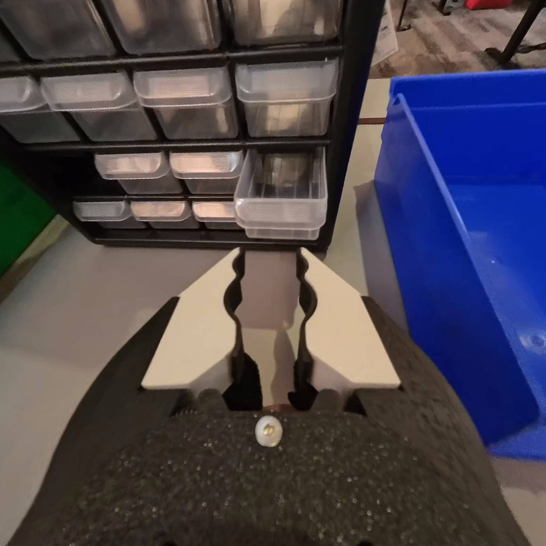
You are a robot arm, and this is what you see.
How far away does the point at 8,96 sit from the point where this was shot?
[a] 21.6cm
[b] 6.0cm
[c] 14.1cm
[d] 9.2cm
c
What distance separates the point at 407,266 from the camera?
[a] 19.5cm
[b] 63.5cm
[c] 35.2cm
a
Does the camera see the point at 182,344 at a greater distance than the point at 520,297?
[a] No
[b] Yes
a
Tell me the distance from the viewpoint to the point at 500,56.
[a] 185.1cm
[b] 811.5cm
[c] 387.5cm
a
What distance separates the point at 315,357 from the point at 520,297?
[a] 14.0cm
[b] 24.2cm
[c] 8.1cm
b
